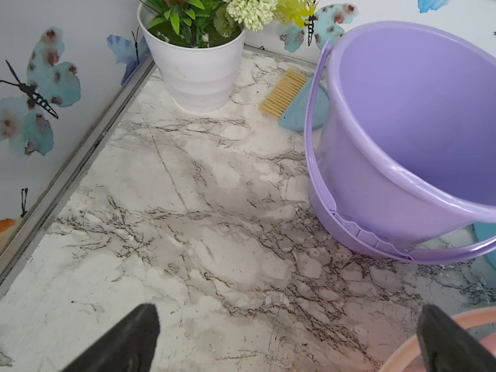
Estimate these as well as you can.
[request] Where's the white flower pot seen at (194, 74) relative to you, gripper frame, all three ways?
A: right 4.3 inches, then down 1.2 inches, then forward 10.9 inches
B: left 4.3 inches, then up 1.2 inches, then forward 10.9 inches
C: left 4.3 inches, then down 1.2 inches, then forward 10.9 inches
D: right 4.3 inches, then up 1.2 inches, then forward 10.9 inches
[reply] B
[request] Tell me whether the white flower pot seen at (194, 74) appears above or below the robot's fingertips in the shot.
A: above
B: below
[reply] A
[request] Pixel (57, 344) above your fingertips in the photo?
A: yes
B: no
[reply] B
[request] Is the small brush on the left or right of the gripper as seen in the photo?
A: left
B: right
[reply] B
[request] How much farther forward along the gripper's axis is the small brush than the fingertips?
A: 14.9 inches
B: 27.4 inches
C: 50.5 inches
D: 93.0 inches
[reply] A
